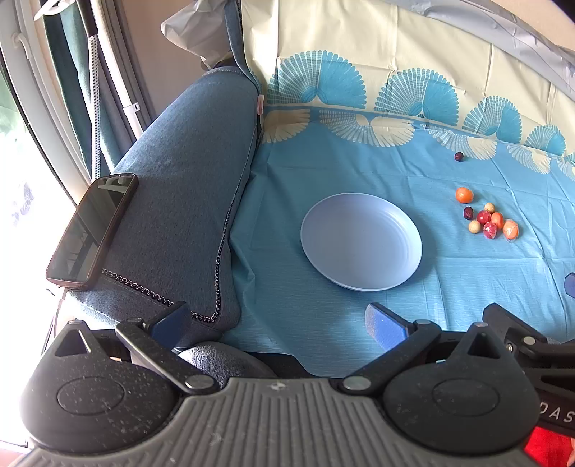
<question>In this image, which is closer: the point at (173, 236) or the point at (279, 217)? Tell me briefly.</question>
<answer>The point at (173, 236), I think.</answer>
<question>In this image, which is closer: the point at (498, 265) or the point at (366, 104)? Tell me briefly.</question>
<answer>The point at (498, 265), I think.</answer>
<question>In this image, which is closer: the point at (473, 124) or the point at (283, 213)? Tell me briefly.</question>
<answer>The point at (283, 213), I think.</answer>
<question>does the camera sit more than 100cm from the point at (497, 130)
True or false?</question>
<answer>false</answer>
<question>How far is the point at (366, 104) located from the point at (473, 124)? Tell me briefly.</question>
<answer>Approximately 36.2cm.</answer>
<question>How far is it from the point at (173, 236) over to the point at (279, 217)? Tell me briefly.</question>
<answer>Close to 22.0cm.</answer>
